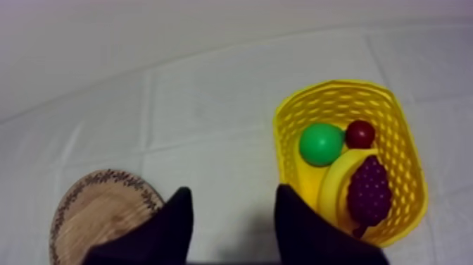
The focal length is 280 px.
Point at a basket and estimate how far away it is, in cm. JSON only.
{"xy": [336, 102], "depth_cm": 38.7}
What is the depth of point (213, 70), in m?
0.533
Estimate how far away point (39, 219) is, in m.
0.467
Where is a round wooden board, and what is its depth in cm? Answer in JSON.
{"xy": [110, 201], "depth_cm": 44.9}
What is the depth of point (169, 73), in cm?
55.2
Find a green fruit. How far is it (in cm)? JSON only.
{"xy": [321, 143], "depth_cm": 36.9}
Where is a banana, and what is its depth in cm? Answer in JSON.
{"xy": [348, 162], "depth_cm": 36.8}
